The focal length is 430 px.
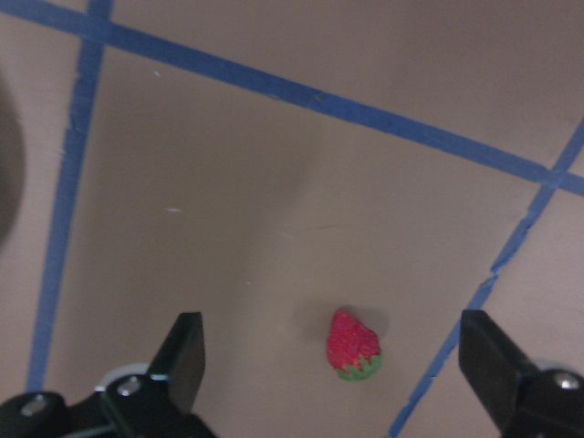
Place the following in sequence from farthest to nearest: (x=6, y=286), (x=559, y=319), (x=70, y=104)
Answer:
(x=559, y=319)
(x=6, y=286)
(x=70, y=104)

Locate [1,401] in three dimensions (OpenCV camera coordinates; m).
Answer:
(-0.191, 0.118, 0.272)

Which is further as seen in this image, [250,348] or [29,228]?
[250,348]

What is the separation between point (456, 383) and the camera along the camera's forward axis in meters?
0.288

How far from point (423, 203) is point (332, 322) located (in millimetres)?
91

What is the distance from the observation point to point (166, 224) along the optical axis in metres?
0.232

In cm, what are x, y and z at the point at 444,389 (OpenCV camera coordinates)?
(9.9, 11.7, 29.0)

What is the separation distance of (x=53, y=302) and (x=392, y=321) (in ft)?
0.659

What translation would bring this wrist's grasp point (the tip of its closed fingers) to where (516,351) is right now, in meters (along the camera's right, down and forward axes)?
(0.047, -0.003, -0.045)

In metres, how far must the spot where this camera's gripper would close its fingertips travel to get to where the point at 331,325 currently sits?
0.108

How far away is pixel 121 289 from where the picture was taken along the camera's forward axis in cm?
24.6

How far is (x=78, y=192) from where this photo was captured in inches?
8.68

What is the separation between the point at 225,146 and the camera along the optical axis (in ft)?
0.714

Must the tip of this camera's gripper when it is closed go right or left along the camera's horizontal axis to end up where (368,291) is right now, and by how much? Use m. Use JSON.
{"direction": "right", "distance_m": 0.030}

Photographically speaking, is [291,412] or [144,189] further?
[291,412]

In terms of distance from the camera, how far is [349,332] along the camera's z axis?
25.7cm

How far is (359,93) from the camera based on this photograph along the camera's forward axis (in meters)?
0.210

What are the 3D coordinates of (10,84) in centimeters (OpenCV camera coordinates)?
(-13.5, -6.2, 19.9)

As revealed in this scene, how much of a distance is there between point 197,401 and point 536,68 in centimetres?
28.0

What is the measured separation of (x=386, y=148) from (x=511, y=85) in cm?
6.8

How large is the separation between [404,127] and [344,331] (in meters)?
0.125

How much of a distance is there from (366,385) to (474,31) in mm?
221

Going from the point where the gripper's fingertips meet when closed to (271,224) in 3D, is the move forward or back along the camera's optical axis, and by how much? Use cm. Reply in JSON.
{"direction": "forward", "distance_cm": 7.7}

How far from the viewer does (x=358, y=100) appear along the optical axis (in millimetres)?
212

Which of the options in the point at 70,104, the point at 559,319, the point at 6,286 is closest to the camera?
the point at 70,104

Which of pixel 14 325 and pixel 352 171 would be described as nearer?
pixel 352 171

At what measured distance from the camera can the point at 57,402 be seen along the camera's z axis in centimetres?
9.4
